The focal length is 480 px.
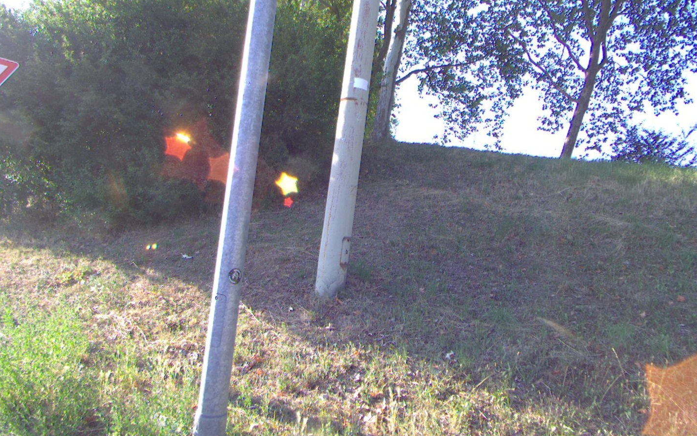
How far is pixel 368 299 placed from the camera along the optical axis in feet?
18.2

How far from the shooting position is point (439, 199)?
9.45 metres

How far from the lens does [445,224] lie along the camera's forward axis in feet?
26.6

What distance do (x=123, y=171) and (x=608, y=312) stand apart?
8436 millimetres

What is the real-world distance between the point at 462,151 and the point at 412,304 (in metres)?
8.54

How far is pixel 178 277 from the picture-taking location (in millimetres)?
6606

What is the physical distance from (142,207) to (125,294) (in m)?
2.70

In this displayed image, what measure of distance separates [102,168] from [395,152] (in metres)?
7.13

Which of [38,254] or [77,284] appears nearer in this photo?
[77,284]

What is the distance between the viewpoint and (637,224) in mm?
7548

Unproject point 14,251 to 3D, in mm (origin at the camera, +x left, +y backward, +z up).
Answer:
(5749, -8392, -561)

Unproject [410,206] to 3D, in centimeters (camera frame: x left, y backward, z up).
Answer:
(-121, -931, 21)

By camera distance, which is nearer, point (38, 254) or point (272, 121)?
point (38, 254)

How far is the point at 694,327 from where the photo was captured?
463 centimetres

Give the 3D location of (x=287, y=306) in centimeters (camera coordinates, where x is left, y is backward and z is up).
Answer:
(70, -552, -98)

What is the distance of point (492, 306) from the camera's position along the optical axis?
5421 mm

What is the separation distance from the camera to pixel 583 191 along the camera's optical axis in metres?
9.44

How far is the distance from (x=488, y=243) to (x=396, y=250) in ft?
4.71

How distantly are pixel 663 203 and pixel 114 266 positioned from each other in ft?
30.6

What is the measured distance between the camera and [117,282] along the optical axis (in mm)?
6623

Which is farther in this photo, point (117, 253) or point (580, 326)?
point (117, 253)

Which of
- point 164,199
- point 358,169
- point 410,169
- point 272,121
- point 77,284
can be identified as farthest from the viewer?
point 410,169

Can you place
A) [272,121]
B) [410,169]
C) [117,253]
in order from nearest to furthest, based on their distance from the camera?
[117,253] → [272,121] → [410,169]
